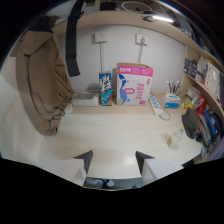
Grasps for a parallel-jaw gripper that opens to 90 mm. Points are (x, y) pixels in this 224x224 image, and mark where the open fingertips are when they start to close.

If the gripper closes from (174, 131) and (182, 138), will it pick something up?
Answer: Yes

